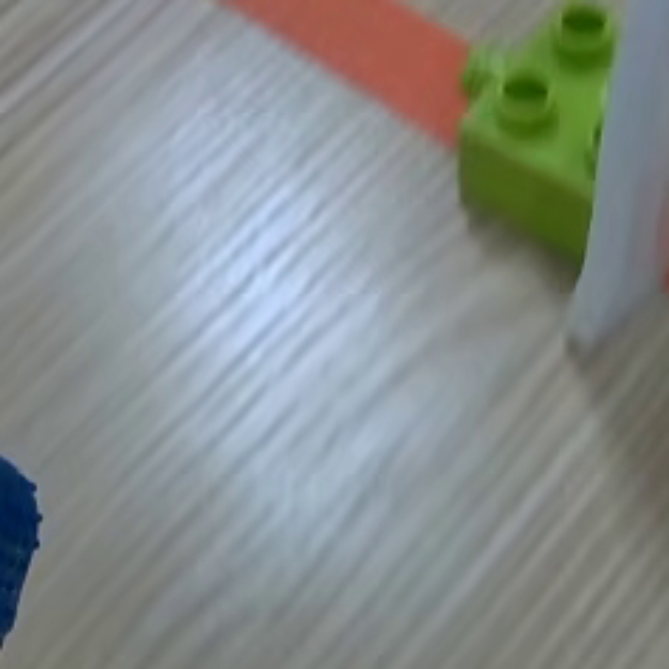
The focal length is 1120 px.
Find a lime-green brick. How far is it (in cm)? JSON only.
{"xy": [532, 131], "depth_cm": 16.7}
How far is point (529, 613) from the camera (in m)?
0.162
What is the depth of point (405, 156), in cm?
18.6
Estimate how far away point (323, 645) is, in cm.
16.2
